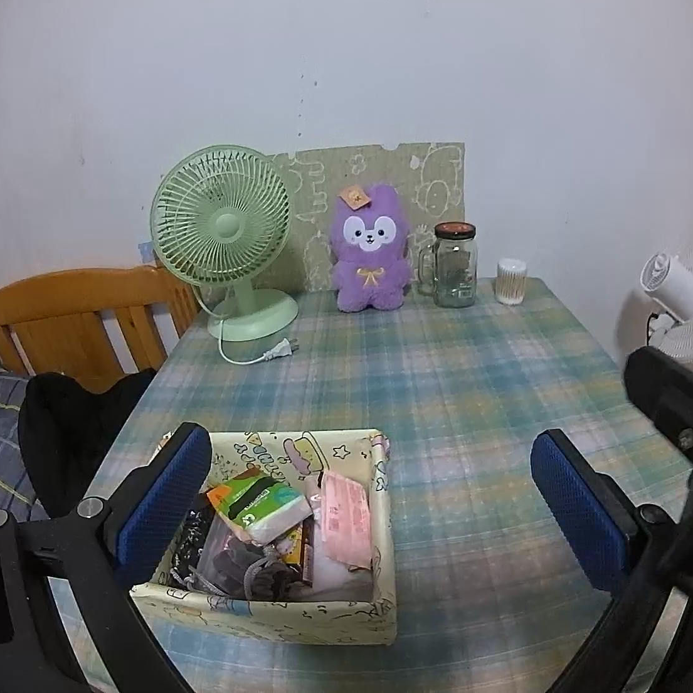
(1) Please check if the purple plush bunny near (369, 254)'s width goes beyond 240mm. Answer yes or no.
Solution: no
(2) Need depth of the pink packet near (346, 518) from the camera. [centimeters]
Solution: 25.7
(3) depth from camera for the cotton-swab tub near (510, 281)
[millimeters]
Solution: 651
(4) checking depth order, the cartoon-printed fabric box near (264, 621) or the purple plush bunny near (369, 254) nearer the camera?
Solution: cartoon-printed fabric box
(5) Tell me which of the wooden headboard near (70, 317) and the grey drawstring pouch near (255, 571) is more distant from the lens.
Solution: wooden headboard
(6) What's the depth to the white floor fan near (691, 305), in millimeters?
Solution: 593
